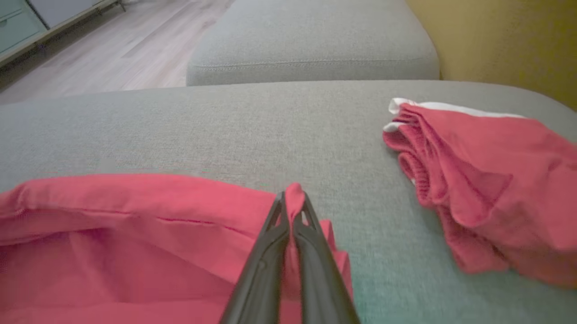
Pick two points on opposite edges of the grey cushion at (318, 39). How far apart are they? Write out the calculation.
Actual size ≈ 49.7 cm
Edges: (199, 43), (428, 37)
Size in pixels = √((428 − 199)² + (43 − 37)²) = 229 px
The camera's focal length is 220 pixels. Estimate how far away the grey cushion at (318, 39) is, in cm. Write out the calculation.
Distance = focal length × actual size ÷ size in pixels = 220 × 49.7 ÷ 229 = 47.7 cm
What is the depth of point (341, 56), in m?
0.421
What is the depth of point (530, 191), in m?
0.102
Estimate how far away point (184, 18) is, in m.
1.793
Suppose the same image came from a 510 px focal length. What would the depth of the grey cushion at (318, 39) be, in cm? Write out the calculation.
Distance = focal length × actual size ÷ size in pixels = 510 × 49.7 ÷ 229 = 110.7 cm
